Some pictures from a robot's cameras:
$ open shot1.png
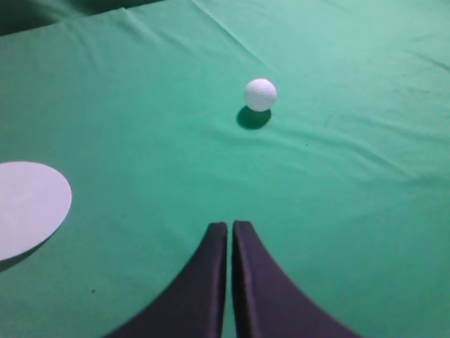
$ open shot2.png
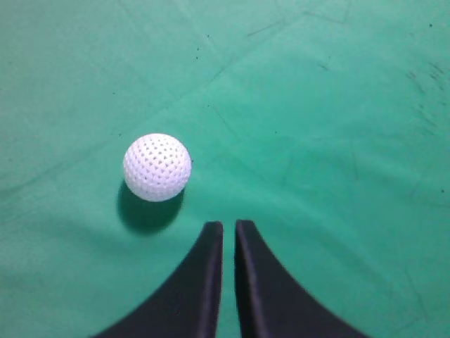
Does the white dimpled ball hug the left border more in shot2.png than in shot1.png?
yes

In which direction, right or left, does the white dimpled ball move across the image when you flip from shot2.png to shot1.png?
right

